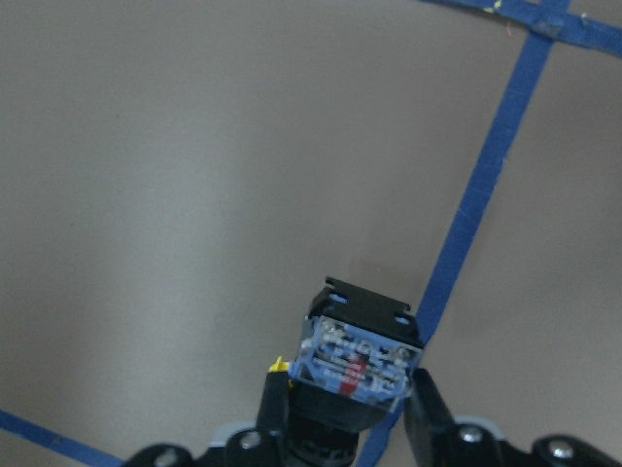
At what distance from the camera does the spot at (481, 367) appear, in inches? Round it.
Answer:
7 in
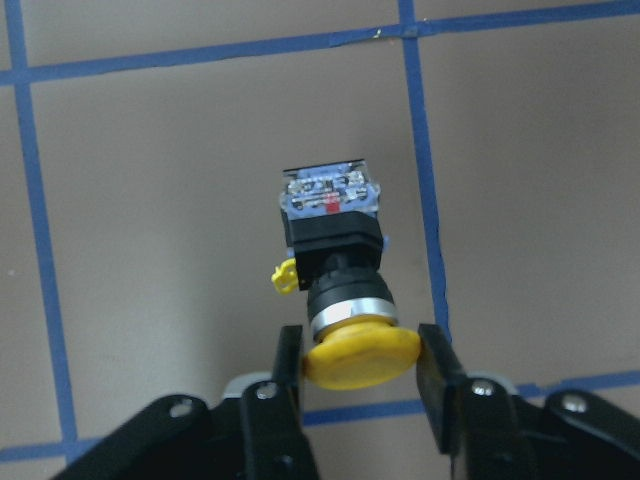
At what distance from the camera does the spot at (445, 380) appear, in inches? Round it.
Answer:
5 in
